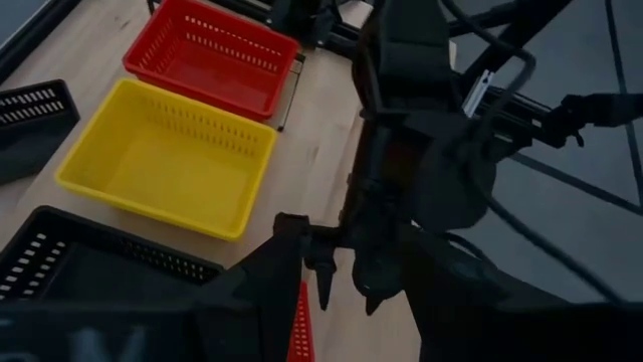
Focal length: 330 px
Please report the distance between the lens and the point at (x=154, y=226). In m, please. 0.321 m
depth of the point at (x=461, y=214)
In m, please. 0.221 m
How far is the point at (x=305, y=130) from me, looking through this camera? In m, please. 0.588 m
